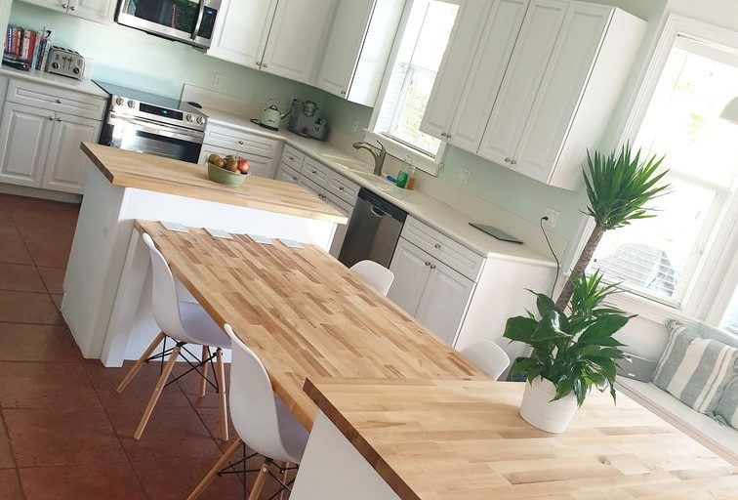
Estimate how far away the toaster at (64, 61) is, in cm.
562.9
